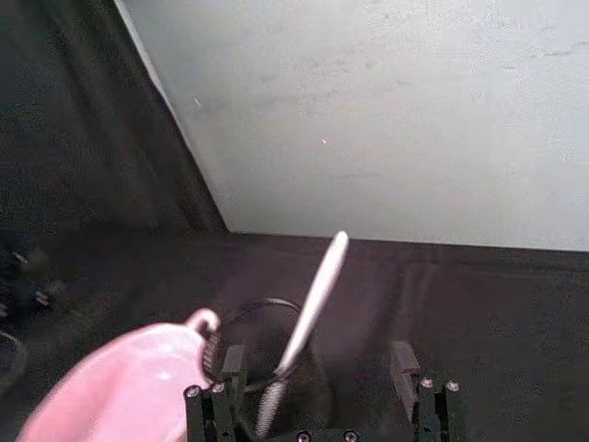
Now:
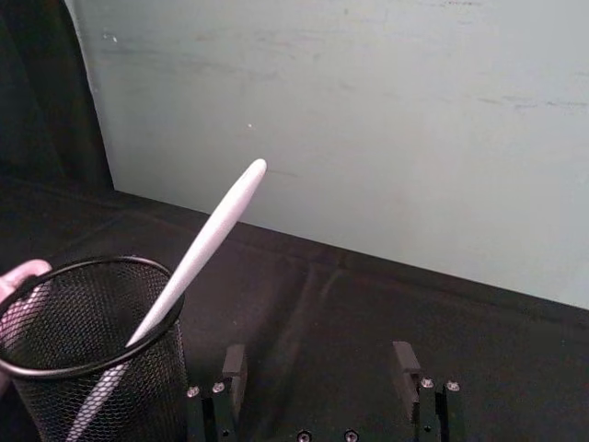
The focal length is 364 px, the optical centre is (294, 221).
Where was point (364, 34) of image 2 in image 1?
[409, 30]
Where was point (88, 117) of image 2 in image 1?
[193, 170]
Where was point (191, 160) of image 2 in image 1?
[282, 183]
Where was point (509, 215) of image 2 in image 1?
out of view
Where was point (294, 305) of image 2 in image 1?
[399, 305]
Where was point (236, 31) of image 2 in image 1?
[293, 65]
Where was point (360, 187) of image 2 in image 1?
[443, 169]
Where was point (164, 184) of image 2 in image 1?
[264, 208]
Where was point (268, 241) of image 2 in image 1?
[365, 252]
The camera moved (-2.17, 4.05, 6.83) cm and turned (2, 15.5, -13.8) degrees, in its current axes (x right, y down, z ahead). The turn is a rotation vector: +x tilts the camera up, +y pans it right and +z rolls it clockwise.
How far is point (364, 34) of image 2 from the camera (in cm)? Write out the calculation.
Match in image 1: (409, 30)
Lens distortion: small
With the camera's turn undone = (409, 30) rotated by (-2, -15.5, 13.8) degrees = (344, 76)
Shift in y = 76 - 34 = 42 px
Pixels from centre = 76 - 221 = -145 px
Depth = (focal length · move down - pixels from centre · move ahead) / shift = (364 · 4.05 - (-145) · 6.83) / 42 = (1474.2 - (-990.35)) / 42 = 2464.55 / 42 = 58.7 cm
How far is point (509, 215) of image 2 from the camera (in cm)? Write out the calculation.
Match in image 1: out of view, so can't triangulate
Depth ≈ 64.0 cm
